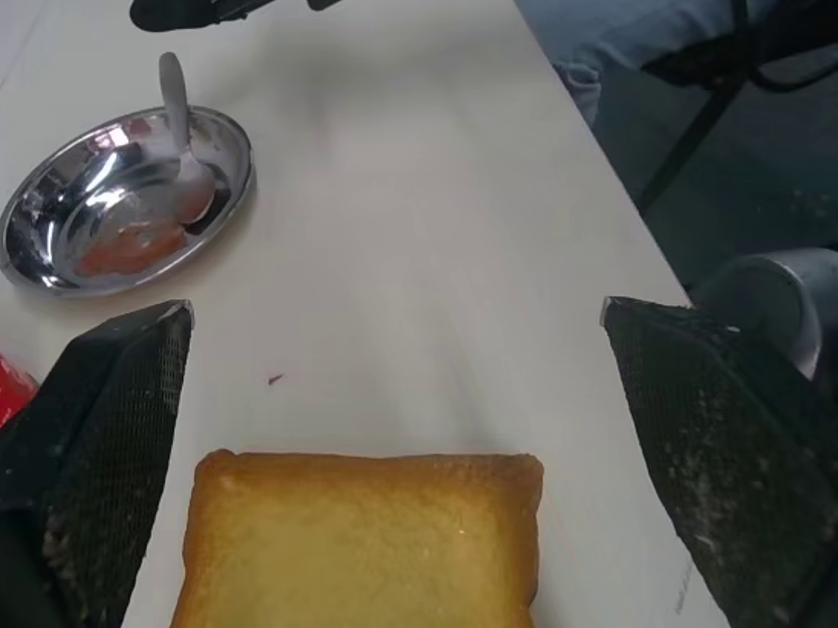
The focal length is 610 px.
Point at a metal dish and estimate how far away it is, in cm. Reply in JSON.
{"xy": [101, 196], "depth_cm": 34.5}
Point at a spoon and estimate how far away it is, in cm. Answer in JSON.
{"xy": [198, 184], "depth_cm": 33.6}
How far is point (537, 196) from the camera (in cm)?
29.9
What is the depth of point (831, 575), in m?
0.056
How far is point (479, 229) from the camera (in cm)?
29.2
